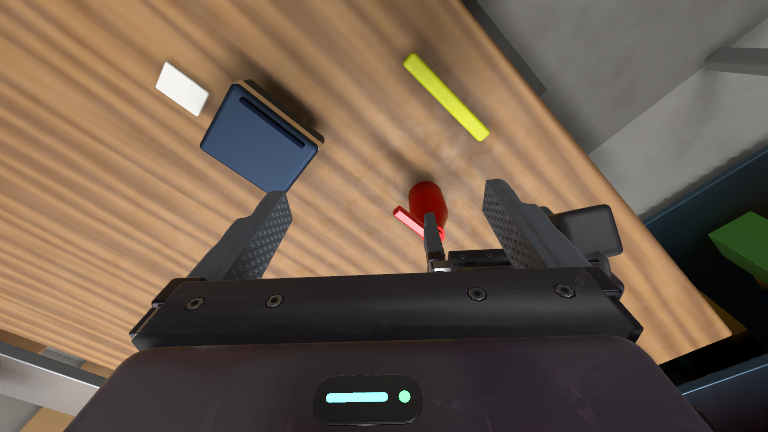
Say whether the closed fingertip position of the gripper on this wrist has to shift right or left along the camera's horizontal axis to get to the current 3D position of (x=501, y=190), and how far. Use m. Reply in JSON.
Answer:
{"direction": "right", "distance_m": 0.058}

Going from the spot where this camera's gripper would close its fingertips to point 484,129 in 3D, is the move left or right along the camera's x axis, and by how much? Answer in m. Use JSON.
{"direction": "right", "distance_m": 0.164}

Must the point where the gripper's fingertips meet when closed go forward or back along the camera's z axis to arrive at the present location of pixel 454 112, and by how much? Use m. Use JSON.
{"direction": "forward", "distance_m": 0.291}

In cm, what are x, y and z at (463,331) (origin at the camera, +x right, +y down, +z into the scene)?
(1.7, 2.5, 6.1)

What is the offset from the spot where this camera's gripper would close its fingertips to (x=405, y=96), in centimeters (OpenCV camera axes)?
(3.4, -18.4, 29.7)

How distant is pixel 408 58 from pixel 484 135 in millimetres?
172

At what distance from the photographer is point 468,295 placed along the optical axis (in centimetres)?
6.9

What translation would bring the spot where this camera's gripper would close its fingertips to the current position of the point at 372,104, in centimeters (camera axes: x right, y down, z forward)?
(-1.9, -17.4, 30.5)

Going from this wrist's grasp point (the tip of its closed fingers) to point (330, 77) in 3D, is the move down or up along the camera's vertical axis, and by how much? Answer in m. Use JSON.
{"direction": "up", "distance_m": 0.209}

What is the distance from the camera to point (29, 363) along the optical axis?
41.94 inches

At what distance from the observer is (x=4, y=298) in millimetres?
739

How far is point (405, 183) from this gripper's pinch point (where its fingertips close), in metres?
0.384

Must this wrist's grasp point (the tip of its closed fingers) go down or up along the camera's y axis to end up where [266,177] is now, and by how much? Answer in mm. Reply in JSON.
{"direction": "up", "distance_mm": 51}

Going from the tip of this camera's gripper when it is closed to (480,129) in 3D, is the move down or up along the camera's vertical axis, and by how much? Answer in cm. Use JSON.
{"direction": "up", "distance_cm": 13.3}

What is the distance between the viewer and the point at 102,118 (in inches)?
19.31

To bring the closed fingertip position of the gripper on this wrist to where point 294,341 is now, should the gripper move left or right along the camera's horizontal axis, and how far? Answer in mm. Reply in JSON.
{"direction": "left", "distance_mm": 20}

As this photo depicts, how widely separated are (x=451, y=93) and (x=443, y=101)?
0.053 feet

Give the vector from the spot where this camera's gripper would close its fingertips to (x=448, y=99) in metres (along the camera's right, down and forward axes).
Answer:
(0.100, -0.173, 0.281)

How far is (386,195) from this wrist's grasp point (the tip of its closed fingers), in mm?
394
